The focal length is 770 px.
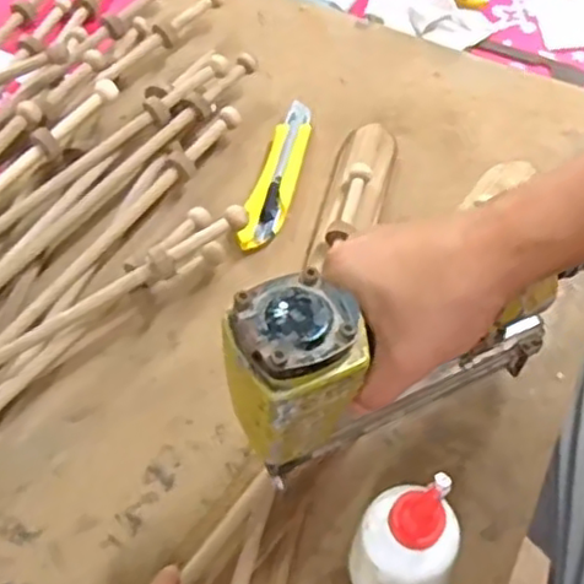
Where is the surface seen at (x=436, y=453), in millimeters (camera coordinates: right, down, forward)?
(103, 115, 540)

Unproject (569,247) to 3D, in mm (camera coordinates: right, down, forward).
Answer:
(129, -21, 354)

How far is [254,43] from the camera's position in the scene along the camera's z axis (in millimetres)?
746

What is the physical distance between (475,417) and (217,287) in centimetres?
22.3

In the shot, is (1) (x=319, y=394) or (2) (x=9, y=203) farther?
(2) (x=9, y=203)

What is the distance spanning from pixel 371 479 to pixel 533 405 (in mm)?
132

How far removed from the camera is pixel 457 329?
0.37 metres

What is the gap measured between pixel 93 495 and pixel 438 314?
11.35 inches

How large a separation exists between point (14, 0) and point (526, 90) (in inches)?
19.82

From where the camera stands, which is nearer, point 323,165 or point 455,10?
point 323,165

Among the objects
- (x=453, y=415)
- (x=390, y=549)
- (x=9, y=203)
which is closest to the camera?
(x=390, y=549)

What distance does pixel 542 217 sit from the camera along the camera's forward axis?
0.35 metres

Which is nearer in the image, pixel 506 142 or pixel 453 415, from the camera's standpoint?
pixel 453 415

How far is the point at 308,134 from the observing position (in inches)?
26.71

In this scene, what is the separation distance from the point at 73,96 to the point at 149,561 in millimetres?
377

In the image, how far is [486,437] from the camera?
54.4cm

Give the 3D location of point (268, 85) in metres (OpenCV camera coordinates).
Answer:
(-0.021, -0.189, 0.722)

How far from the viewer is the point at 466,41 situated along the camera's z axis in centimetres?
75.9

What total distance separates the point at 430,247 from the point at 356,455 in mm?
212

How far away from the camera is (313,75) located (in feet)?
2.37

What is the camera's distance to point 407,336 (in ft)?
1.23

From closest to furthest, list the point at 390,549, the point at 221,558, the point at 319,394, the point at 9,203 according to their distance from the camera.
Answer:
1. the point at 319,394
2. the point at 390,549
3. the point at 221,558
4. the point at 9,203

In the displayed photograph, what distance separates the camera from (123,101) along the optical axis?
28.24 inches
